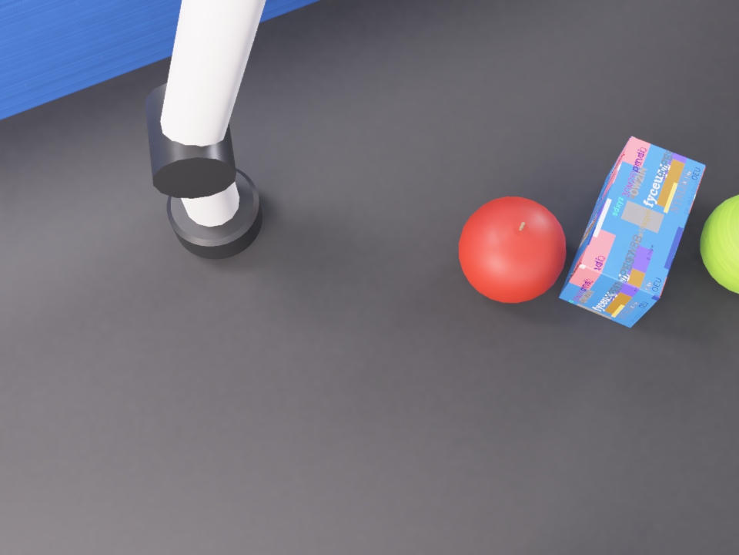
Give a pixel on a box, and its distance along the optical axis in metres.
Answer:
(633,233), 0.631 metres

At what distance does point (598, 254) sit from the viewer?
624 mm

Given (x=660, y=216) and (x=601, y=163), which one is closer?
(x=660, y=216)

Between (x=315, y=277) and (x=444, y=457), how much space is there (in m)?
0.179

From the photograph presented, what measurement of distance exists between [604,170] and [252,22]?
38.9 centimetres

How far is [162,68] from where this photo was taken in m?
0.764

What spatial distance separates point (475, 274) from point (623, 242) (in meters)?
0.114

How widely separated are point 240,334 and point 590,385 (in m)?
0.283

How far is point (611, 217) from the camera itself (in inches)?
25.01

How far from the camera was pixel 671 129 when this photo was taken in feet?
2.456

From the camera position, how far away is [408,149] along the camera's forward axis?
737mm

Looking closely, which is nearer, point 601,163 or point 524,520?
point 524,520

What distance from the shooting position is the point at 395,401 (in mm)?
654

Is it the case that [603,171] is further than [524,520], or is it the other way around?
[603,171]

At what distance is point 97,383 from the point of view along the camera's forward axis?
2.152ft

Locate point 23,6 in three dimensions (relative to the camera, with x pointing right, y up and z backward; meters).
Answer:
(-0.268, 0.210, -0.645)

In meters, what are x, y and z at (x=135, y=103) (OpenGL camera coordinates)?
(-0.211, 0.157, -0.750)

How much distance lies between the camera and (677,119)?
2.469 ft
